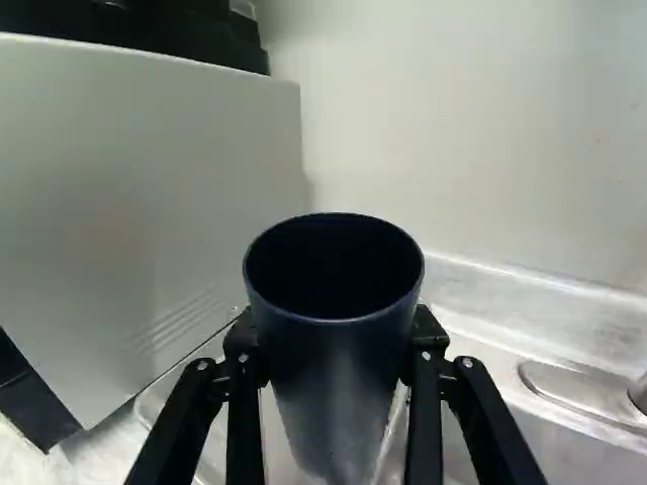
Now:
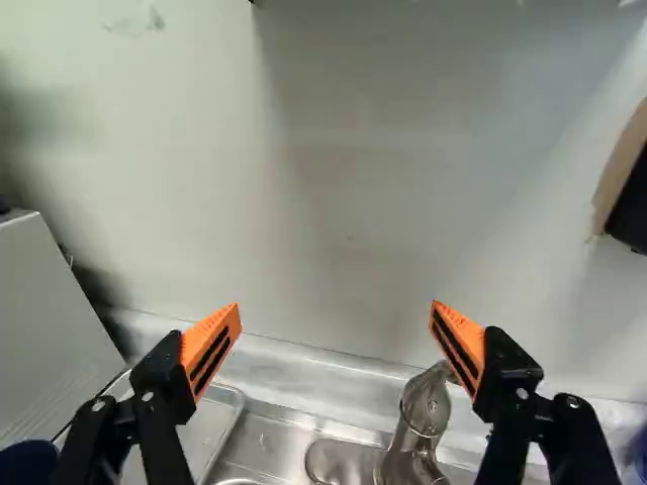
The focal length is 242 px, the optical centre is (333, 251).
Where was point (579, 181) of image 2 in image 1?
out of view
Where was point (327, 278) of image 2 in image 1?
[580, 162]
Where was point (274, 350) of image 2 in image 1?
[470, 260]
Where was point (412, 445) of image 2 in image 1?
out of view
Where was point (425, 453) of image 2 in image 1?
out of view
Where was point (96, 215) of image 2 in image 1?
[317, 112]
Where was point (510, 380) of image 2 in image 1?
on the gripper
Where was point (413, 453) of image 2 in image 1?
out of view
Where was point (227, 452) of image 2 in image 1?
hidden
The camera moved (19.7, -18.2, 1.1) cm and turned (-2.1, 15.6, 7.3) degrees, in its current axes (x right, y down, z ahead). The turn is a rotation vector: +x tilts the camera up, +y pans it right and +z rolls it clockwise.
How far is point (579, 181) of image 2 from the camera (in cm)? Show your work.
In image 1: out of view, so can't triangulate
Depth by eye ≈ 21.4 cm
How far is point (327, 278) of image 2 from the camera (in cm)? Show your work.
In image 1: (580, 162)
Lens distortion: too large to triangulate
Depth by eye ≈ 32.4 cm
